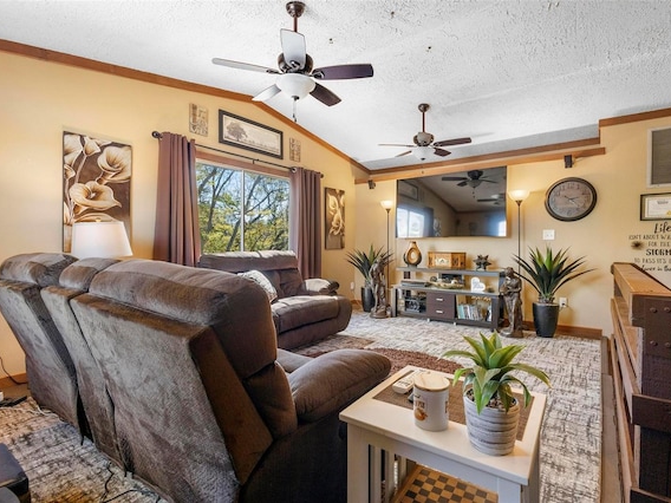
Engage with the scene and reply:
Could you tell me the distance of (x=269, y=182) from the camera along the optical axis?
4902 mm

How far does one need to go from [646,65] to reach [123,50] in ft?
15.7

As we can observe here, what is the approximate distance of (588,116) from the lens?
3870 millimetres

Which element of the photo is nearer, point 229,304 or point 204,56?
point 229,304

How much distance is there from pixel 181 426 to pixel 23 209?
287 centimetres

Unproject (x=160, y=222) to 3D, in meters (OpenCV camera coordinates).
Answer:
(-1.85, -0.31, 3.59)

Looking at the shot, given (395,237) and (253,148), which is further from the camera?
(395,237)

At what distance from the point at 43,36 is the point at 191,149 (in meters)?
1.41

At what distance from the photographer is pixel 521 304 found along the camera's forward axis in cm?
408

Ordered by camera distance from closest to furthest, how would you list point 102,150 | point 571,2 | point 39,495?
1. point 39,495
2. point 571,2
3. point 102,150

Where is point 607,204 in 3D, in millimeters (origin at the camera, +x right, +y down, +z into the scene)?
(3323, -567, 3930)

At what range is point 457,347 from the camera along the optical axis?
11.3 feet

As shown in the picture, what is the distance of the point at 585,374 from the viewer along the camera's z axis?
2.76 m

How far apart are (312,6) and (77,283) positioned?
8.19ft

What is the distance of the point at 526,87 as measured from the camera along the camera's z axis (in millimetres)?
3447

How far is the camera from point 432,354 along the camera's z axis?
329 centimetres

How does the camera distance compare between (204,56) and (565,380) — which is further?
(204,56)

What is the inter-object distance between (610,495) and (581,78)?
139 inches

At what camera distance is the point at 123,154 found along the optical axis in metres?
3.36

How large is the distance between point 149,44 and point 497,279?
4.83 m

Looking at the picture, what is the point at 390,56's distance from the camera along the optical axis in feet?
10.4

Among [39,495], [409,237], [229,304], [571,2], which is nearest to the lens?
[229,304]

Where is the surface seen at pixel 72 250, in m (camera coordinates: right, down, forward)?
(-2.13, 0.00, 2.78)
